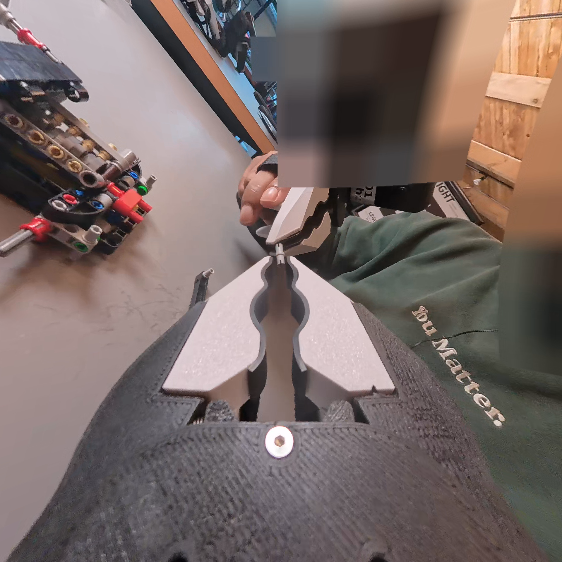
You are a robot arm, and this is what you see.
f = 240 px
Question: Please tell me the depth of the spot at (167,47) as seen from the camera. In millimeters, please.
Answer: 478mm.

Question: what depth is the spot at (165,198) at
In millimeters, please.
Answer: 224mm.

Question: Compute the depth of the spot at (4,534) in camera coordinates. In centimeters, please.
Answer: 7.0cm.

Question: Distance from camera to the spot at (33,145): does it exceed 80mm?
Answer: Yes.

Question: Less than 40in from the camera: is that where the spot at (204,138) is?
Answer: Yes.

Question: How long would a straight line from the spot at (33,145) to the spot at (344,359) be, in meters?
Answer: 0.161m.

